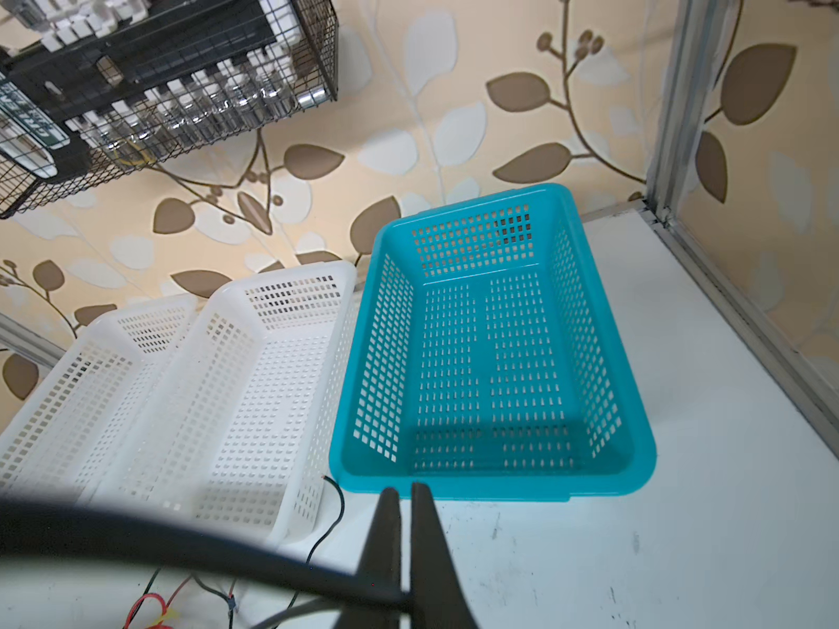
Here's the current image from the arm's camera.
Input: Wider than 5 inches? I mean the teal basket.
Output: Yes.
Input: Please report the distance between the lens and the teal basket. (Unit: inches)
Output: 16.2 inches.
